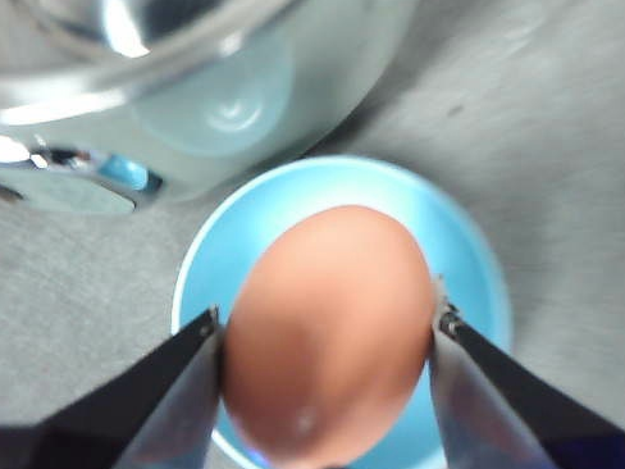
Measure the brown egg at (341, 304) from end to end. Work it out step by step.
Physical size ≈ 5.4 cm
Edges: (271, 464), (382, 214)
Apparent size = √((382 - 271)² + (464 - 214)²) = 274 px
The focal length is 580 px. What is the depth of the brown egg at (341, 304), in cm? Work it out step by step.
Depth = focal length · physical size / apparent size = 580 · 5.4 / 274 = 11.4 cm
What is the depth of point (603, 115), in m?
0.271
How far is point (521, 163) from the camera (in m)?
0.270
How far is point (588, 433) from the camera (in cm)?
8.1
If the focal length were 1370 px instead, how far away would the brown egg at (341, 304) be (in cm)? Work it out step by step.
Depth = focal length · physical size / apparent size = 1370 · 5.4 / 274 = 27.0 cm
